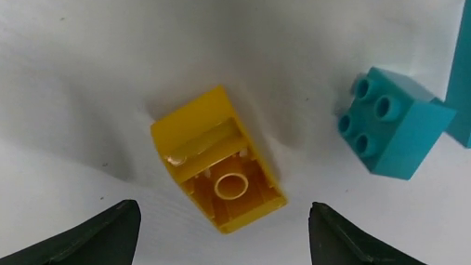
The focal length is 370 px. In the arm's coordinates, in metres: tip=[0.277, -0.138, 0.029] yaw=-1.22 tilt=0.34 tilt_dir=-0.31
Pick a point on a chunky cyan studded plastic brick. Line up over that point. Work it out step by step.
Chunky cyan studded plastic brick: pixel (394, 122)
Going straight down, the gripper lands at: (217, 210)
Gap right in the picture ≈ 0.062 m
Gap up in the picture ≈ 0.039 m
Picture right, in the arm's axes = (cos(yaw), sin(yaw)) = (cos(-1.22), sin(-1.22)) = (0.344, -0.939)
Picture up, in the arm's axes = (-sin(yaw), cos(yaw)) = (0.939, 0.344)
Move = gap right * picture right + gap up * picture up = 0.062 * (0.344, -0.939) + 0.039 * (0.939, 0.344) = (0.058, -0.045) m
Goal = tip + move = (0.277, -0.138) + (0.058, -0.045) = (0.335, -0.183) m
Distance to move = sqrt(0.058^2 + (-0.045)^2) = 0.073 m
Lined up already (within 0.02 m)? 0.073 >= 0.02, so no
